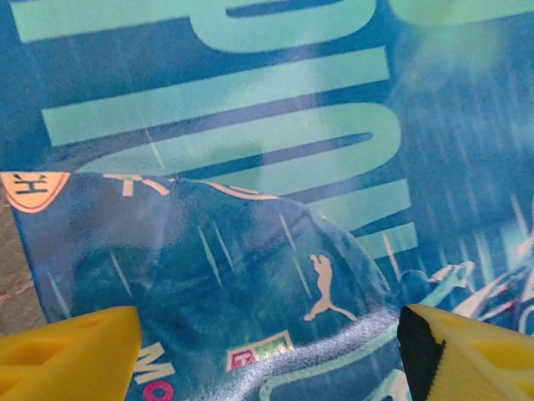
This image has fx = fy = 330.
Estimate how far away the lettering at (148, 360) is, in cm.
10.7
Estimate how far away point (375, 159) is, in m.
0.107
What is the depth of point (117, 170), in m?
0.096
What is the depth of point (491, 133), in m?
0.113
